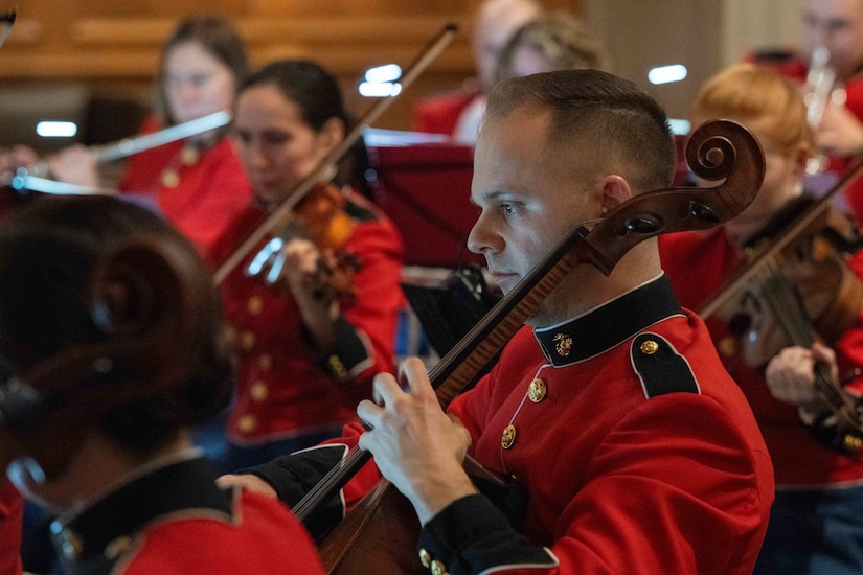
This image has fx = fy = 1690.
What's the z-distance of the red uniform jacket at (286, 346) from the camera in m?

3.28 m

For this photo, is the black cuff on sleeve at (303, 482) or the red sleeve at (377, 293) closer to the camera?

the black cuff on sleeve

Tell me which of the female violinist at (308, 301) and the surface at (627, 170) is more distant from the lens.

the female violinist at (308, 301)

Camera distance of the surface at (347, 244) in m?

3.27 m

